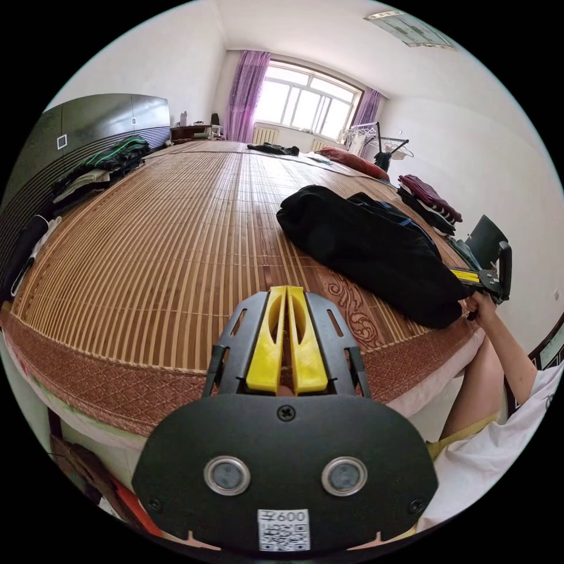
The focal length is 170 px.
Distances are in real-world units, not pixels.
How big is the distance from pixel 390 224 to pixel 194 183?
505 millimetres

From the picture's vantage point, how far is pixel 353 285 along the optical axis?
23.3 cm

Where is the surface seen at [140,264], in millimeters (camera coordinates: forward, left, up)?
(175, 200, 31)

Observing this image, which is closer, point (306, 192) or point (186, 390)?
point (186, 390)

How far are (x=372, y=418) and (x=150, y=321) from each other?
0.197 metres

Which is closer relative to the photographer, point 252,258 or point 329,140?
point 252,258

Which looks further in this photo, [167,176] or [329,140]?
[329,140]

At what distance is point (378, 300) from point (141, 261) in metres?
0.348

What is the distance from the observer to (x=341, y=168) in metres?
1.062

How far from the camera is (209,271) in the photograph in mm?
198

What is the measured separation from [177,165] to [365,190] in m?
0.951

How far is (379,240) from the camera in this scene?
23.1 cm

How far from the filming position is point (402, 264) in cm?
21.8

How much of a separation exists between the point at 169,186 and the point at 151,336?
1.430ft

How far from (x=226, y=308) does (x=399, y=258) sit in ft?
0.839

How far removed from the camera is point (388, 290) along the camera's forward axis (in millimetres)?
218

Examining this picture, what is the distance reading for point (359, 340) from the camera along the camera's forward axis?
6.95 inches

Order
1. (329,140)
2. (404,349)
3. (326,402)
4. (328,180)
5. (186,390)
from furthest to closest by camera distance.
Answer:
1. (329,140)
2. (328,180)
3. (404,349)
4. (186,390)
5. (326,402)

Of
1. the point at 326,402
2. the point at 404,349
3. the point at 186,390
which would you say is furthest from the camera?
the point at 404,349

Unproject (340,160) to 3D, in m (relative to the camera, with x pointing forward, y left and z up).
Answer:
(1.232, -0.512, 1.166)

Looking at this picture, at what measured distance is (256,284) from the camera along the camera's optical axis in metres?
0.202

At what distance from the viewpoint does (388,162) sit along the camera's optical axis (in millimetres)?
2165

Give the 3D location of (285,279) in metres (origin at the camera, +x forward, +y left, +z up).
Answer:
(0.218, 0.000, 0.010)
